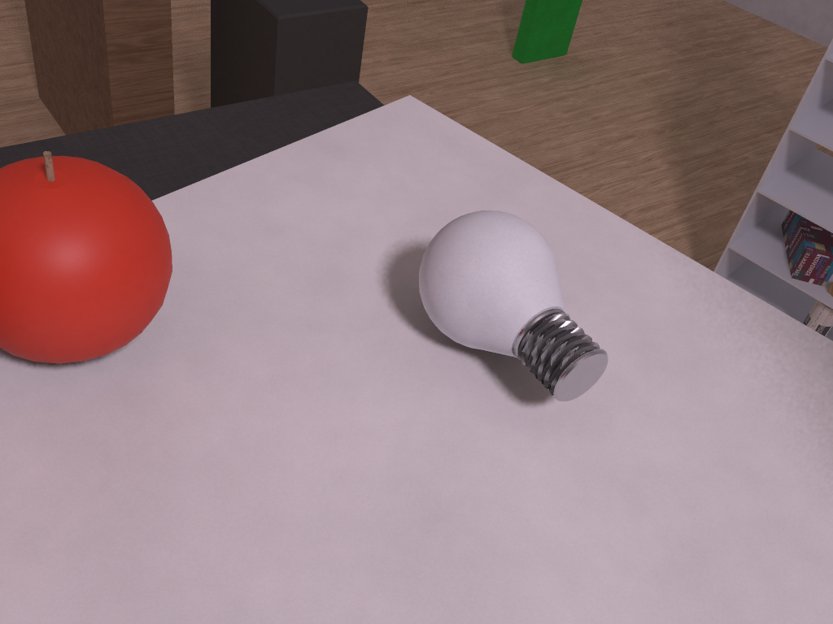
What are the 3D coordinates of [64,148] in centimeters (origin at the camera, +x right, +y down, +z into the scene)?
(-17.2, -8.0, 41.9)

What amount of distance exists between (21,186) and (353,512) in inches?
6.05

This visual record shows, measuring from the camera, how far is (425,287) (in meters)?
0.34

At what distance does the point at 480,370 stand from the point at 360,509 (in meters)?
0.09

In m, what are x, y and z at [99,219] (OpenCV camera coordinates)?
(-0.104, -0.030, 0.281)

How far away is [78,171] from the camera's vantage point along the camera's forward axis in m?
0.29

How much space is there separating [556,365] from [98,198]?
16.8cm

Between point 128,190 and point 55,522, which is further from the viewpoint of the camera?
point 128,190

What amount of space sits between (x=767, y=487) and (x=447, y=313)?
5.48 inches

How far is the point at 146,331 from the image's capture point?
33.6cm

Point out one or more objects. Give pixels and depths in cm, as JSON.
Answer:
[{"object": "bulb", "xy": [508, 300], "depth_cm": 31.9}]

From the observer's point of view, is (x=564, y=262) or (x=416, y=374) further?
(x=564, y=262)

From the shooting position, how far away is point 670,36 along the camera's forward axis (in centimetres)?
305.8

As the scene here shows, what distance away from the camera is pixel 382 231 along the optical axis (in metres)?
0.41

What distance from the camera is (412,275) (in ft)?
1.27

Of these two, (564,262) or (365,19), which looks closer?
(564,262)

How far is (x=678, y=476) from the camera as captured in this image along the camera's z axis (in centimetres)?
32.4

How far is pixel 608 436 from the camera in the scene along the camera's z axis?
0.33 m
